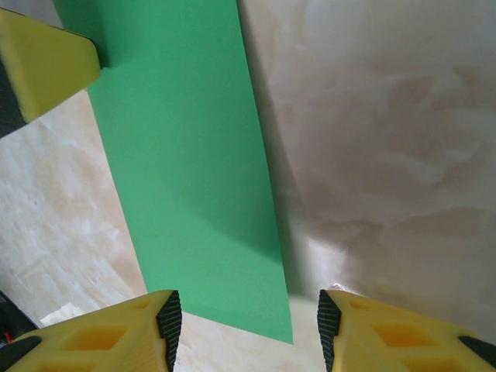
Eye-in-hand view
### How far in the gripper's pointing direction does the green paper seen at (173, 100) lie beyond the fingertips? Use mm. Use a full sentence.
Along where the gripper points, the separation between its tips and the green paper seen at (173, 100) is 53 millimetres.

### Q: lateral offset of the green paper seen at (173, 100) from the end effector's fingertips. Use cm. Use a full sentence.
The left/right gap between the gripper fingers and the green paper seen at (173, 100) measures 2.9 centimetres to the left.

